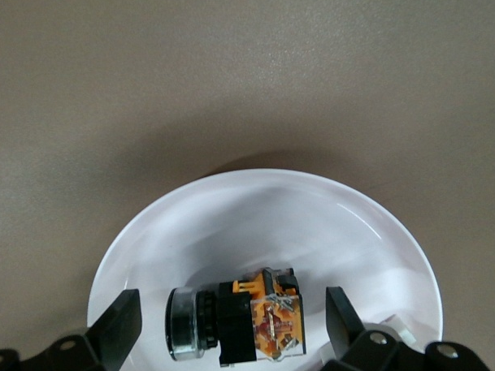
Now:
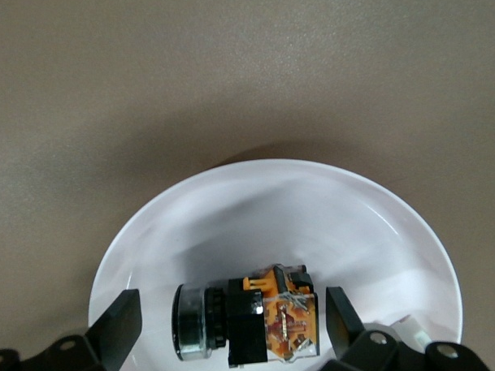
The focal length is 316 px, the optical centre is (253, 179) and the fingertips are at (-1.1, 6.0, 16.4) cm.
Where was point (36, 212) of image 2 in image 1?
[37, 222]
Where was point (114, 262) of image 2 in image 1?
[111, 268]
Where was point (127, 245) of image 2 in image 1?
[123, 251]
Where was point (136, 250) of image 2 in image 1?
[132, 256]
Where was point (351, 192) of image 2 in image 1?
[335, 199]
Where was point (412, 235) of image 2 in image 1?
[394, 239]
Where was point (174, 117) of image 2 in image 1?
[165, 130]
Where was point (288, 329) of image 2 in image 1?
[276, 329]
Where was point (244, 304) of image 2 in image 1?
[233, 306]
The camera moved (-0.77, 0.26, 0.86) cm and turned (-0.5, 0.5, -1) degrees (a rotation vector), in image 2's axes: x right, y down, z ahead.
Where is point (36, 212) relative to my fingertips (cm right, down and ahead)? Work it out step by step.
Same point in image 1: (37, 222)
Lens distortion: small
Without the rotation = (37, 222) rotated by (0.5, -0.5, 1) degrees = (32, 216)
Parallax in x = 32 − 36 = -4 px, too small to triangulate
Estimated depth ≈ 16.1 cm
Right of the camera = (x − centre x) × depth ÷ focal length = (36 − 253) × 16.1 ÷ 316 = -11.1 cm
Down from the camera = (y − centre y) × depth ÷ focal length = (212 − 179) × 16.1 ÷ 316 = 1.7 cm
Offset = (right, down, depth) − fingertips = (-11.1, 1.7, 16.1) − (-1.1, 6.0, 16.4) = (-10.0, -4.3, -0.3) cm
Between the fingers? no
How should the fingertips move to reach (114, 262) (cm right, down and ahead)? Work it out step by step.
Same point in image 1: (111, 268)
Lens distortion: small
Without the rotation = (111, 268) rotated by (0.5, -0.5, 1) degrees = (107, 263)
Parallax in x = 107 − 114 = -7 px, too small to triangulate
Estimated depth ≈ 15.1 cm
Right of the camera = (x − centre x) × depth ÷ focal length = (114 − 253) × 15.1 ÷ 316 = -6.6 cm
Down from the camera = (y − centre y) × depth ÷ focal length = (262 − 179) × 15.1 ÷ 316 = 4.0 cm
Offset = (right, down, depth) − fingertips = (-6.6, 4.0, 15.1) − (-1.1, 6.0, 16.4) = (-5.5, -2.0, -1.3) cm
Between the fingers? no
